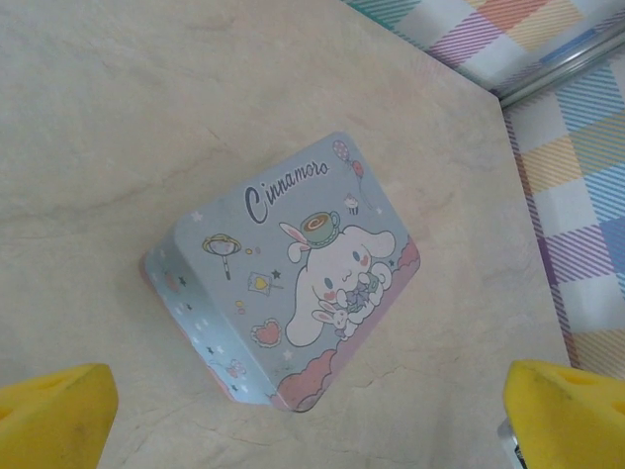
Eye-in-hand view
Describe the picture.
A pale blue Cinnamoro box with a white long-eared cartoon character sits on a beige marbled surface, with yellow gripper fingers at the lower corners and colorful checkered fabric at the upper right.
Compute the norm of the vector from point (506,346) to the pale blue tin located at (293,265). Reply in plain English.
roughly 40.2cm
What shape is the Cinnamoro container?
Rectangular box with rounded corners
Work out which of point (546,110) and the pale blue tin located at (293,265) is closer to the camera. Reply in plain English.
The pale blue tin located at (293,265) sits closer.
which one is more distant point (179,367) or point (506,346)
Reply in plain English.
Point (506,346), I'd say.
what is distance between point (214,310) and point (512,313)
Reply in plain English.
They're about 48.1cm apart.
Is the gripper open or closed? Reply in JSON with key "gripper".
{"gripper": "open"}
